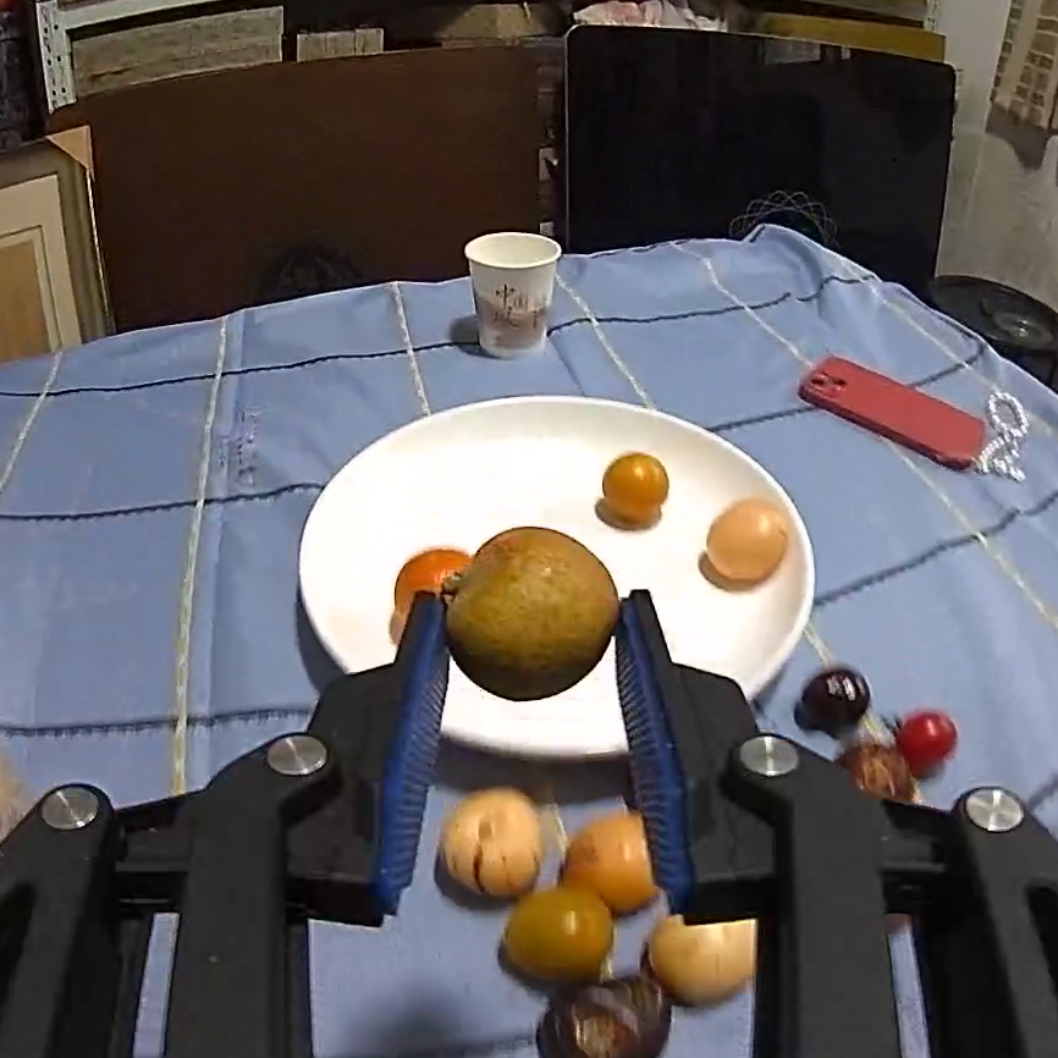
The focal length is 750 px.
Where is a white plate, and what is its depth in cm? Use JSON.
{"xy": [462, 477], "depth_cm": 44.7}
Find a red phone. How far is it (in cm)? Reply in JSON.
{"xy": [842, 389], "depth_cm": 54.7}
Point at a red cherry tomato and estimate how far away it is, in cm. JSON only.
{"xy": [930, 736], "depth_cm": 28.0}
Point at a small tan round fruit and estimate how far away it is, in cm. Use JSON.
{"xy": [489, 846], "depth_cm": 24.1}
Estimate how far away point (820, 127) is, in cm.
141.7
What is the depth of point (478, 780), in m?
0.295
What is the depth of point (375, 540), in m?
0.395
